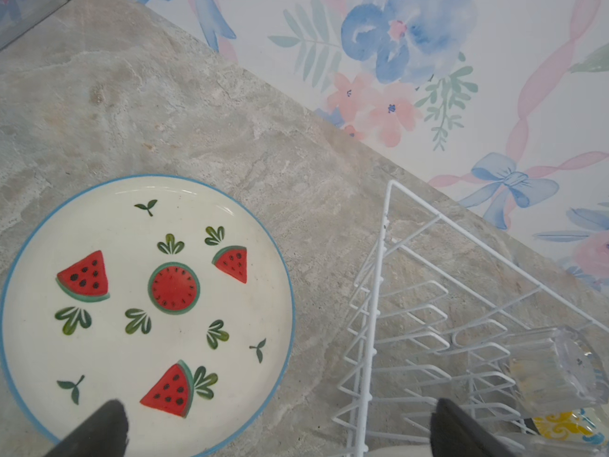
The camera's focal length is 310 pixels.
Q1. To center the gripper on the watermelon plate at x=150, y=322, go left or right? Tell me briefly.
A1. To reach the watermelon plate at x=150, y=322, the hand has to go left.

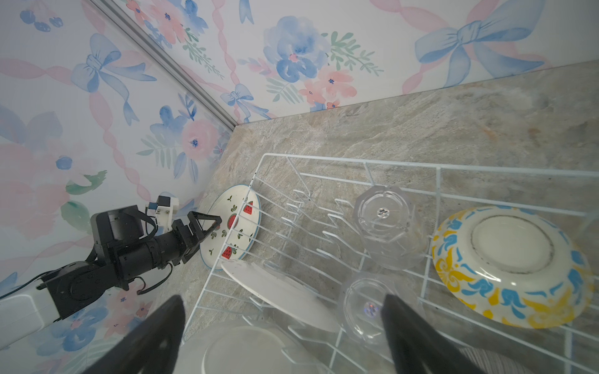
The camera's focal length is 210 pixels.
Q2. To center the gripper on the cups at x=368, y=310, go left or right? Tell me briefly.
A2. To reach the cups at x=368, y=310, the hand has to go right.

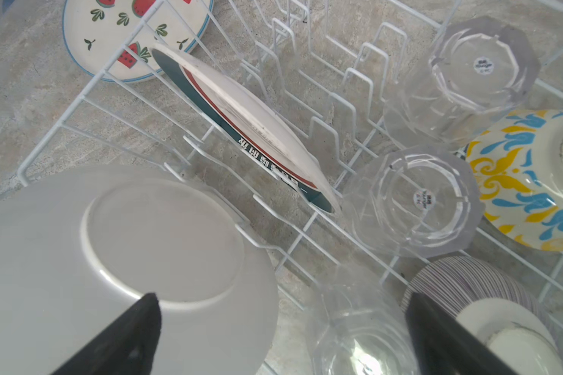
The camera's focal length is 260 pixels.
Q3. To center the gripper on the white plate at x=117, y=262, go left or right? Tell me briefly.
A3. To reach the white plate at x=117, y=262, the hand has to go left.

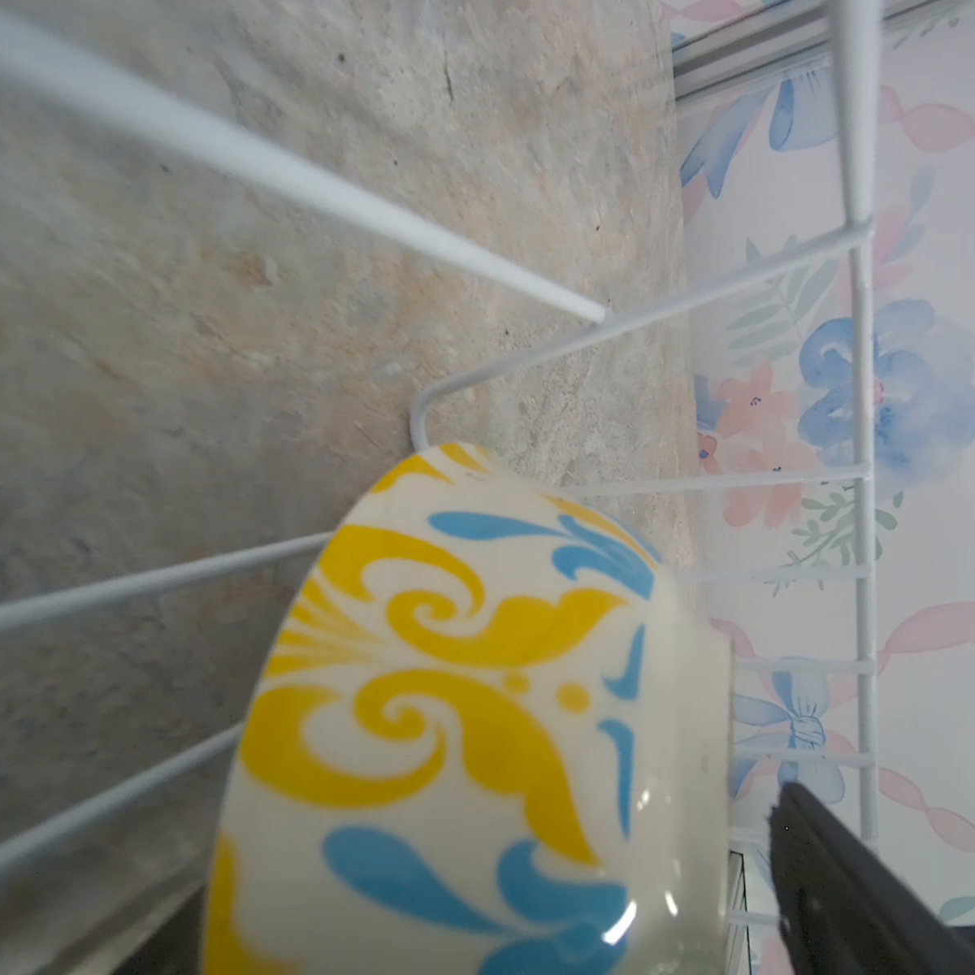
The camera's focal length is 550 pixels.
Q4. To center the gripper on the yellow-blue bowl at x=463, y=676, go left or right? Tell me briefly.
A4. To reach the yellow-blue bowl at x=463, y=676, the hand has to go left.

